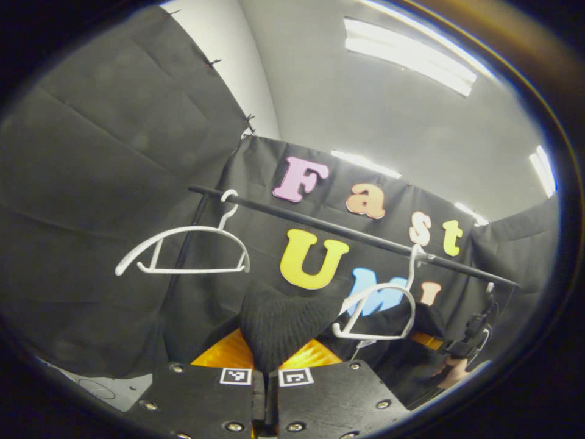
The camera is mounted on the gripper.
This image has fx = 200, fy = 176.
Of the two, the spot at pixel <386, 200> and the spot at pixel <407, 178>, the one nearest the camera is the spot at pixel <386, 200>.
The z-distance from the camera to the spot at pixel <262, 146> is 148 cm.
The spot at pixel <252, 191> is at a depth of 132 cm.
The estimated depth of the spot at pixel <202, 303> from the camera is 84 cm.
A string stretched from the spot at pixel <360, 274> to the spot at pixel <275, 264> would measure 48 cm.
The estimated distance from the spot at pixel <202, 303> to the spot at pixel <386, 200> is 131 cm.
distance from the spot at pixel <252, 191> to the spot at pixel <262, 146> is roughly 49 cm
